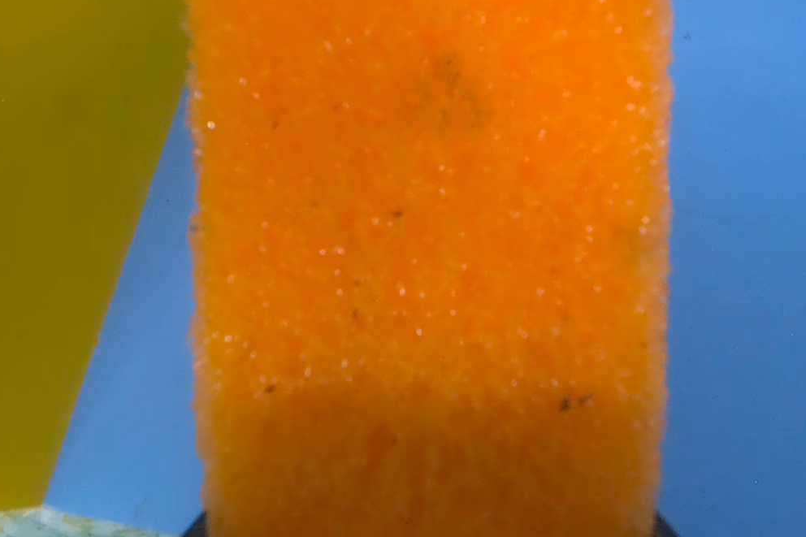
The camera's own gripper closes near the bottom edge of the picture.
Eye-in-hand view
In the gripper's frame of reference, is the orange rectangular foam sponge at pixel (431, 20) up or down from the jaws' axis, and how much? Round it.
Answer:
8cm up
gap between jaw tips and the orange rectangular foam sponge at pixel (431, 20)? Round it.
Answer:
approximately 8cm
